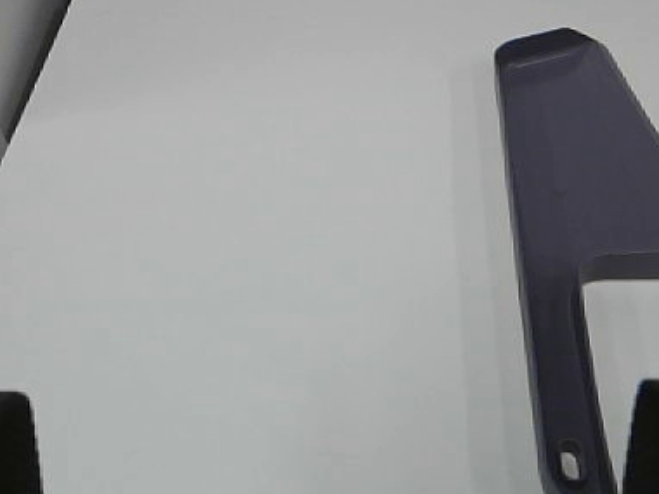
Of the spot at pixel (156, 233) and the spot at pixel (512, 370), the one farther from the camera is the spot at pixel (156, 233).
The dustpan at (600, 226) appears at a camera distance of 47 cm.
In camera coordinates, the spot at pixel (302, 78) has a depth of 57 cm.
The z-distance from the camera to the spot at pixel (510, 451) is 39 cm.
The spot at pixel (19, 429) is at a depth of 11 cm.
The straight-line distance between the dustpan at (600, 226) and the spot at pixel (510, 451) is 15 cm.
From the lens, the spot at pixel (547, 472) is about 38 cm away.
The vector from the spot at pixel (156, 233) to the spot at pixel (302, 78) has a length of 16 cm.
